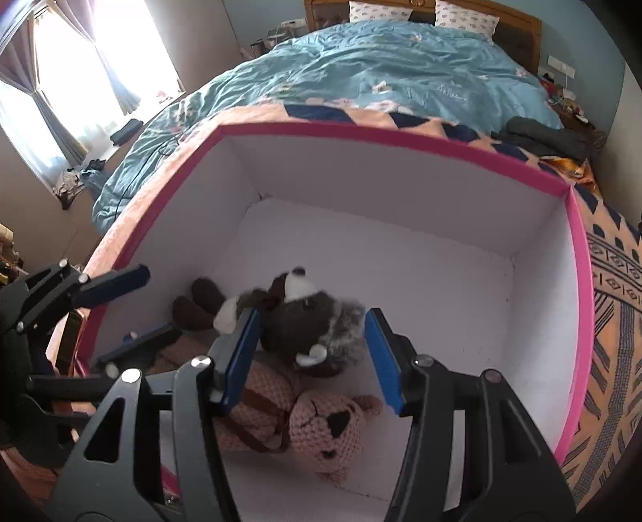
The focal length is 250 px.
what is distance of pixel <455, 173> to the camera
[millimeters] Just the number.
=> 140
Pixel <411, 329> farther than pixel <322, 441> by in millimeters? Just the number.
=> 75
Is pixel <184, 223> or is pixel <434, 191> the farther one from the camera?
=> pixel <184, 223>
